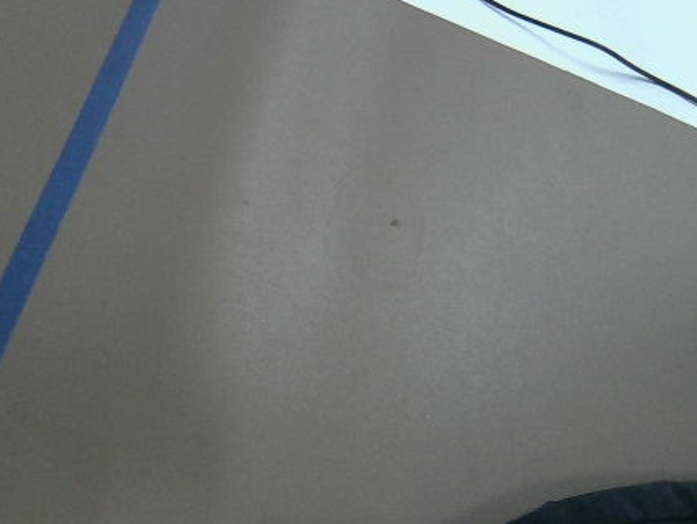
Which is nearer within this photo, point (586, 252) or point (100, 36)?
point (100, 36)

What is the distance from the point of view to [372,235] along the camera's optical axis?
0.962 feet

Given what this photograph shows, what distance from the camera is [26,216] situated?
24.7cm

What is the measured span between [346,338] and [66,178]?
113mm

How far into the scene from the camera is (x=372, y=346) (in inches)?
10.73

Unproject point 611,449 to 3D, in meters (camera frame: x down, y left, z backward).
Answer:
(0.070, -0.098, -0.291)

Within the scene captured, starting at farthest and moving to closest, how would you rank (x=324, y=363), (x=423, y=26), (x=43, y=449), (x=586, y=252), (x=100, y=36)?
(x=423, y=26), (x=586, y=252), (x=100, y=36), (x=324, y=363), (x=43, y=449)

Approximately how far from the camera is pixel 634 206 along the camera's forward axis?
1.150ft

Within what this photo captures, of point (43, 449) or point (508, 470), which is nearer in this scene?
point (43, 449)

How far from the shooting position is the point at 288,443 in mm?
247

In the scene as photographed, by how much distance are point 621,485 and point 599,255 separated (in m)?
0.096

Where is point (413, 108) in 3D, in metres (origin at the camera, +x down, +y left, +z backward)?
(-0.066, -0.028, -0.329)

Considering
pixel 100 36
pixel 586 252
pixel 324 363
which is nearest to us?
pixel 324 363

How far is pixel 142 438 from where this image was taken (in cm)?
23.0

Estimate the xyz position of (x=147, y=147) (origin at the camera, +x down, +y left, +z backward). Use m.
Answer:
(-0.042, 0.073, -0.274)

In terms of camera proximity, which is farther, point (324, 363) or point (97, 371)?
point (324, 363)

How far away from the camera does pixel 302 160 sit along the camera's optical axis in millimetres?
296

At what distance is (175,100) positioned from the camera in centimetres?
28.7

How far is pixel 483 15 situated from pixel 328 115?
27.1 cm

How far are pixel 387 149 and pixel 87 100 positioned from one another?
0.119 m

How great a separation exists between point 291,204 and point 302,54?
74mm

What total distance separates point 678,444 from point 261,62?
0.733 ft

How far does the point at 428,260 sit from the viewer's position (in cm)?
29.8
